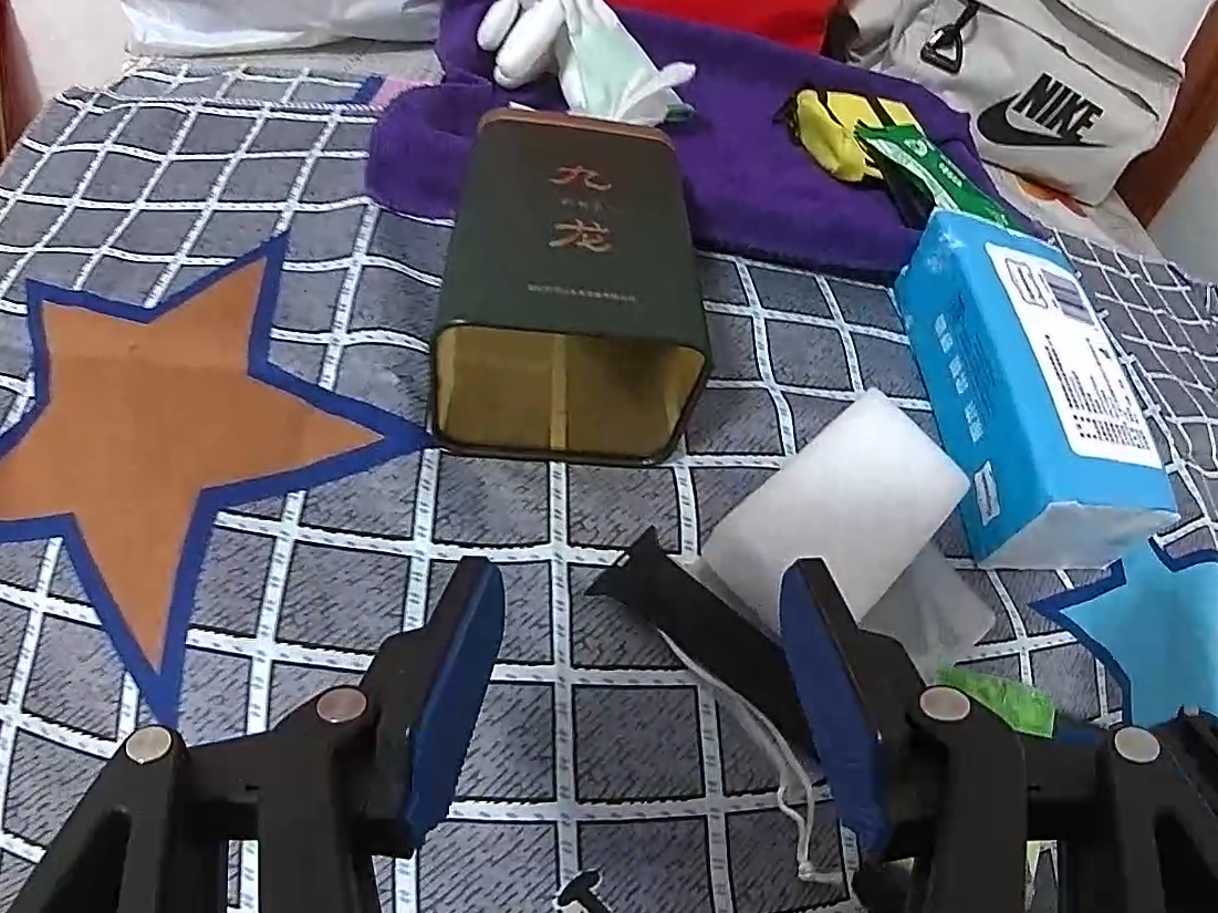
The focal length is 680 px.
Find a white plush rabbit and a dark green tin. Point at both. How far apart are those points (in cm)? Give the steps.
White plush rabbit: at (543, 10), depth ≈ 31.6 cm
Dark green tin: at (565, 287), depth ≈ 18.8 cm
Difference in the image plane ≈ 17.8 cm
Depth difference = 31.6 - 18.8 = 12.8 cm
Total distance = sqrt(difference in the image plane^2 + depth difference^2) = sqrt(17.8^2 + 12.8^2) = 21.9 cm
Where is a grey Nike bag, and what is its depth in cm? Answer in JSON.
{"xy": [1019, 87], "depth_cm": 42.9}
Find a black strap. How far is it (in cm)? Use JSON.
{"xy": [698, 619], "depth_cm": 19.9}
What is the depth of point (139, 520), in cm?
17.1
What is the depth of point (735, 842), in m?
0.162
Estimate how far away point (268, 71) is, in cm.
32.8
